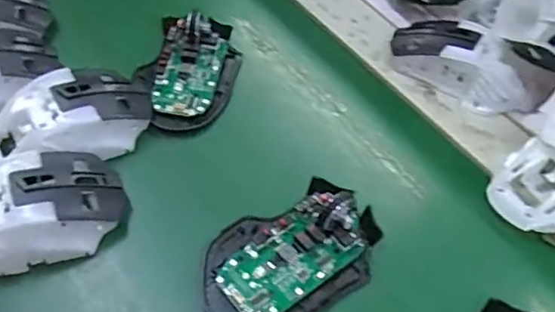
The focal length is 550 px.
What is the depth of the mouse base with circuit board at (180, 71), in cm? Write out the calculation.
Edges: (213, 18), (158, 129)
Physical span ~ 9.3 cm
Apparent span = sqrt((213 - 158)**2 + (129 - 18)**2) = 124 px
Distance from the camera = focal length * physical span / apparent span = 550 * 9.3 / 124 = 41.2 cm
